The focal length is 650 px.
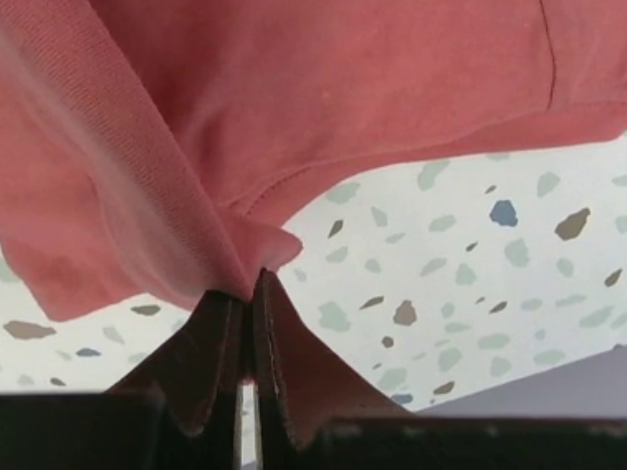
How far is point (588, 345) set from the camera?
39.3 cm

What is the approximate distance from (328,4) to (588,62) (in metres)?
0.098

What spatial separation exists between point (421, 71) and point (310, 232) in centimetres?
8.7

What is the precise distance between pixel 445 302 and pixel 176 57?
0.195 metres

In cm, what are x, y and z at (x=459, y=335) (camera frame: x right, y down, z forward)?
(7.7, 5.3, 36.0)

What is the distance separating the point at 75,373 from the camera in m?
0.316

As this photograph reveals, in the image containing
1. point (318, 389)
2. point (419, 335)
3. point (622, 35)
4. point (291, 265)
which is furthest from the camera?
point (419, 335)

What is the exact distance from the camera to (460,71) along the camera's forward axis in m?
0.230

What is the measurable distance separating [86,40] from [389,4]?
11.5 centimetres

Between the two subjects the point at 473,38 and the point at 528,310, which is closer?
the point at 473,38

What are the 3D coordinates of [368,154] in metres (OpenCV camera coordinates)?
(0.020, -0.030, 0.247)

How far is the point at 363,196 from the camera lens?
0.274 metres

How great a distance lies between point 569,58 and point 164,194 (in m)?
0.164

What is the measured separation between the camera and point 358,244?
0.294 meters

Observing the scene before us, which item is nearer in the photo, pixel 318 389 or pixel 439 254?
pixel 318 389

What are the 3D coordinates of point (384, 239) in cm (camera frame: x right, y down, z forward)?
(3.1, 0.2, 29.4)

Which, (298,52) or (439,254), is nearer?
(298,52)

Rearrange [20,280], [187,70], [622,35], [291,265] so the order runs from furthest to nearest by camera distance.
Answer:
[291,265] > [20,280] > [622,35] > [187,70]

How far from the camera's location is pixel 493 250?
31.6 centimetres

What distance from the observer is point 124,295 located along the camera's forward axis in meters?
0.272

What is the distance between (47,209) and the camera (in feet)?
0.756

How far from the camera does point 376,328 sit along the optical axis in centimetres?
34.0

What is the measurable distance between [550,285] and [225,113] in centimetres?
20.5
